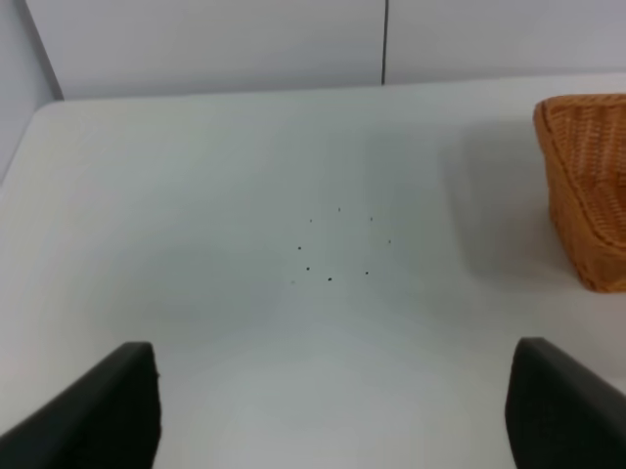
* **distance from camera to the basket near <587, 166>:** 57 centimeters
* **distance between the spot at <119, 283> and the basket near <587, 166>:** 45 centimeters
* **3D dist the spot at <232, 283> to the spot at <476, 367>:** 22 centimeters
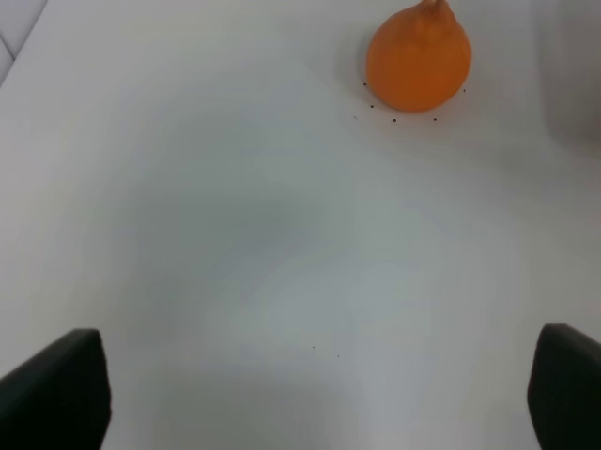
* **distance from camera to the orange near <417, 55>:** 43 centimeters
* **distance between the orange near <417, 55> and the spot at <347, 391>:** 25 centimeters
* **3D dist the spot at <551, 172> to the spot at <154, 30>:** 38 centimeters
